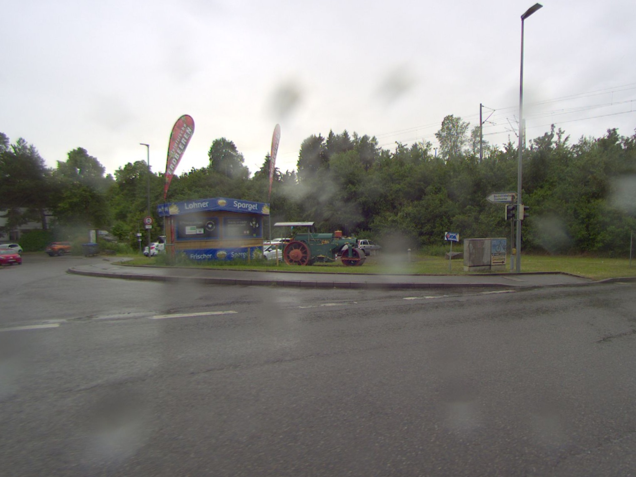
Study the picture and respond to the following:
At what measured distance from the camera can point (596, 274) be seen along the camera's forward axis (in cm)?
1552

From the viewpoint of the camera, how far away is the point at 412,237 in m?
36.7

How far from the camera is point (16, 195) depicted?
189ft

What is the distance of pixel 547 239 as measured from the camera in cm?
3036

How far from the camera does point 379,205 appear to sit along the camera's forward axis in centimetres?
4230

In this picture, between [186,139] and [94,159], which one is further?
[94,159]

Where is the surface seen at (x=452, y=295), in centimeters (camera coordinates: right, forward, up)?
(360, 1076, -146)

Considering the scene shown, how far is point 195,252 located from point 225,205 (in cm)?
237

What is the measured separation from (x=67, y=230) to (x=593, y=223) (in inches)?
2357

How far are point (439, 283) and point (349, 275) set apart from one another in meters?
2.88

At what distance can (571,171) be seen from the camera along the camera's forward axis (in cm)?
3406

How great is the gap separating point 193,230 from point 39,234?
48888 millimetres

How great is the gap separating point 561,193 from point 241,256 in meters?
26.3

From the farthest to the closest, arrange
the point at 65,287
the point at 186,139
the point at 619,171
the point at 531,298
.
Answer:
the point at 619,171, the point at 186,139, the point at 65,287, the point at 531,298

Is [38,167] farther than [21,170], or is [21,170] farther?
[38,167]

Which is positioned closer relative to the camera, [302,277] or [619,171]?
[302,277]

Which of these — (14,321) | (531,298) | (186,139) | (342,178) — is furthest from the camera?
(342,178)

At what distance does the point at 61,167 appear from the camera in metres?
57.9

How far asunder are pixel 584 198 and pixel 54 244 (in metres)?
54.3

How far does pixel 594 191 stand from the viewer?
32.0 metres

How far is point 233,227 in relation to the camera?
63.8 ft

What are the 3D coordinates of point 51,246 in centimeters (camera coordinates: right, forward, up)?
(-3026, 4941, -84)

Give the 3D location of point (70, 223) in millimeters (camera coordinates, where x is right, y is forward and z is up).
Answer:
(-32558, 57147, 1980)
